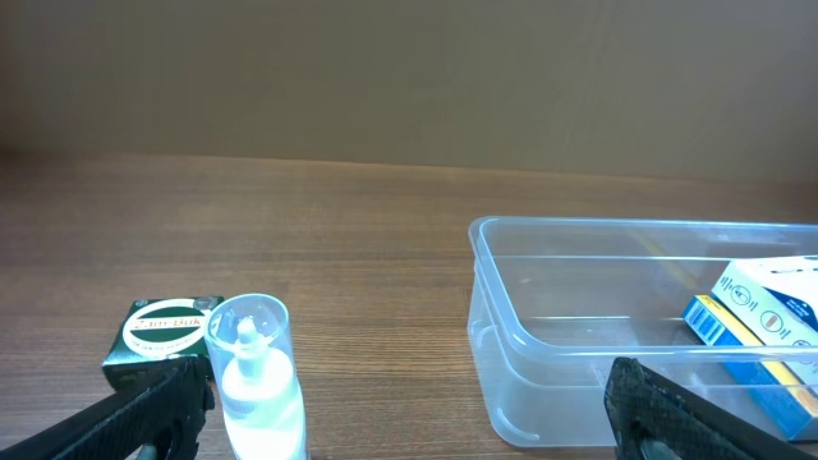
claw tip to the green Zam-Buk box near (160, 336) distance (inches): 9.9
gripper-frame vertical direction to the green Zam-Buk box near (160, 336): down
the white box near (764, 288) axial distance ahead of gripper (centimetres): 18.2
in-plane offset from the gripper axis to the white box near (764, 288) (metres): right 0.261; down 0.098
